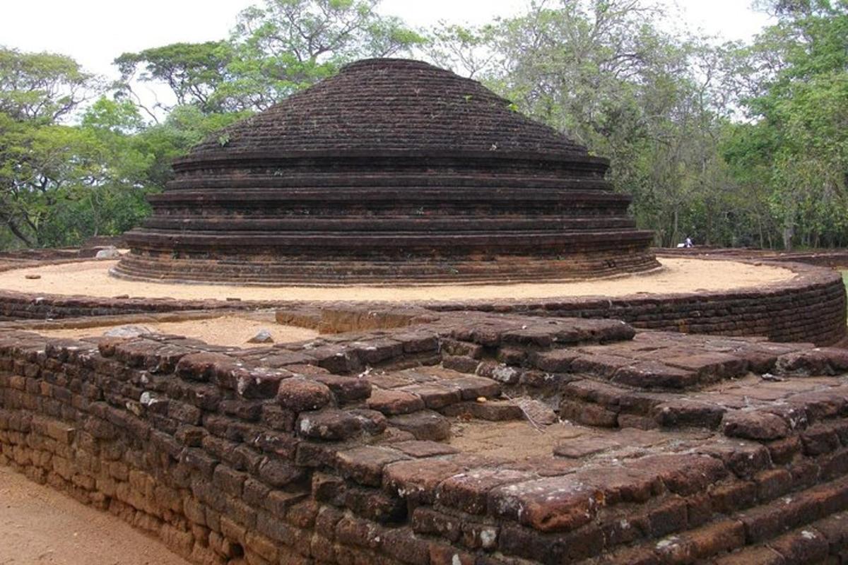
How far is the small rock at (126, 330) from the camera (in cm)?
625.2
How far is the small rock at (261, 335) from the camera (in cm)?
641.0
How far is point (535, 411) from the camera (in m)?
4.102
